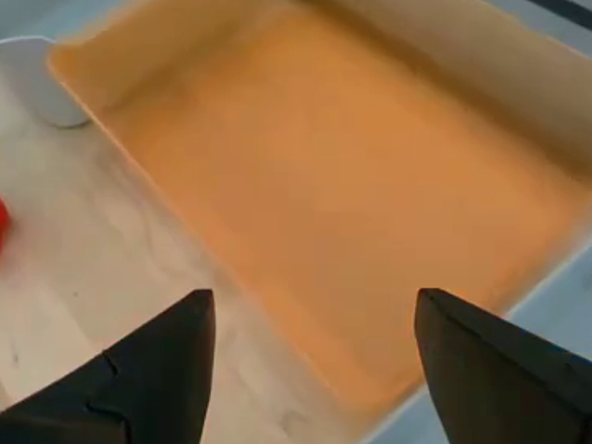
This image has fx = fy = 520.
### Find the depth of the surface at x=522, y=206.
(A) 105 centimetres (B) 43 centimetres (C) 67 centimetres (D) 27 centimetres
(D)

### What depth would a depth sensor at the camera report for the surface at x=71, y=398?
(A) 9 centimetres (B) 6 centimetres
(B)

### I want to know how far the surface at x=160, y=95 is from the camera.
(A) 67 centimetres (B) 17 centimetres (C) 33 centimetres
(C)

